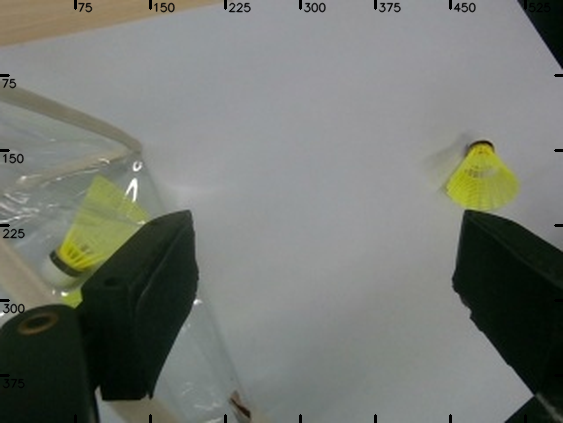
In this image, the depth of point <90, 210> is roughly 27.8 cm.
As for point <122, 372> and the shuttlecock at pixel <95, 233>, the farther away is the shuttlecock at pixel <95, 233>.
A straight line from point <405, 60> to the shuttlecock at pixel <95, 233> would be 37.8 cm long.
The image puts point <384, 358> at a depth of 34.2 cm.
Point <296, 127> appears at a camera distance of 38.1 cm.
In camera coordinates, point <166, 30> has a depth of 37.1 cm.
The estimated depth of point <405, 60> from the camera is 44.4 cm.
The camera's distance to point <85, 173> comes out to 31.4 cm.
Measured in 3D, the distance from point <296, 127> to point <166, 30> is 15.7 cm.
